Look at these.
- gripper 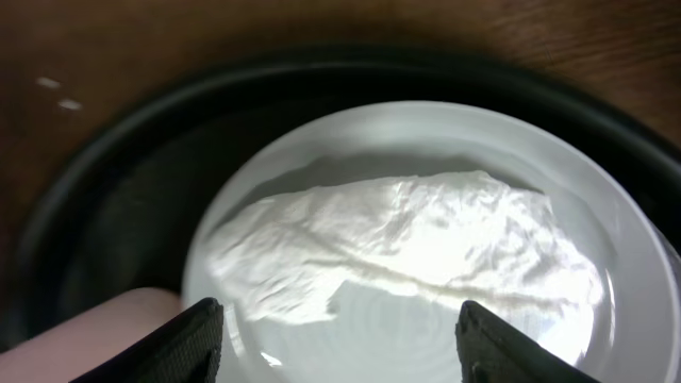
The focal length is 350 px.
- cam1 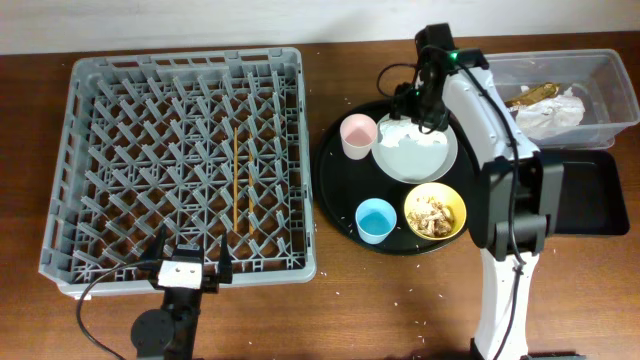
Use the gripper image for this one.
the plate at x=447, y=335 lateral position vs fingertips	right: 5 cm
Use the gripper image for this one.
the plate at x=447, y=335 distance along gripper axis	4 cm
